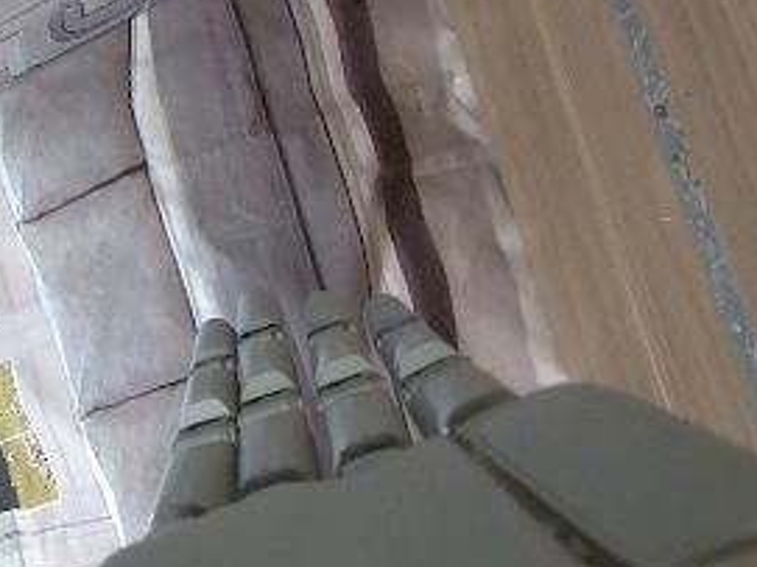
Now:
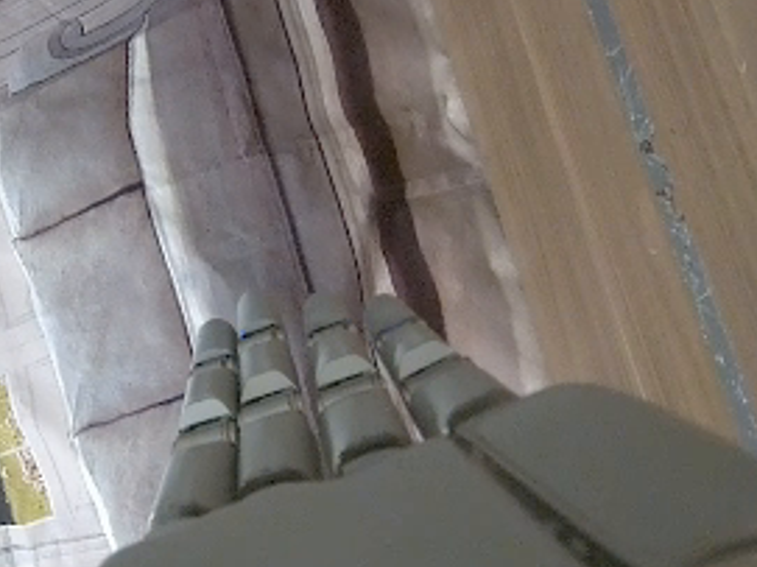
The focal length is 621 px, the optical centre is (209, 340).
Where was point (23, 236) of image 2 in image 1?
[27, 219]
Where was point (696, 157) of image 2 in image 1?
[713, 119]
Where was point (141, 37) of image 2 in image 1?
[142, 17]
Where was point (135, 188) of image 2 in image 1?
[138, 169]
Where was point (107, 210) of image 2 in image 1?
[110, 192]
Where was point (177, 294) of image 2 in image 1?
[182, 276]
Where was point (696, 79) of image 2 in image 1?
[713, 37]
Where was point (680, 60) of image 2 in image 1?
[696, 18]
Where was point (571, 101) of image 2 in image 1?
[582, 70]
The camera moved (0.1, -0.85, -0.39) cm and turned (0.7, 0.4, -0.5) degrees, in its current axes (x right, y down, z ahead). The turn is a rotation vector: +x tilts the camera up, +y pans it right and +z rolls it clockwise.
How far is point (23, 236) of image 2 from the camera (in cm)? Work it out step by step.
Match in image 1: (27, 219)
Lens distortion: small, but non-square pixels can throw off triangulation
Depth by eye ≈ 62.1 cm
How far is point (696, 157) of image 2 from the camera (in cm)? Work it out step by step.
Match in image 1: (713, 119)
Lens distortion: small, but non-square pixels can throw off triangulation
Depth by eye ≈ 27.9 cm
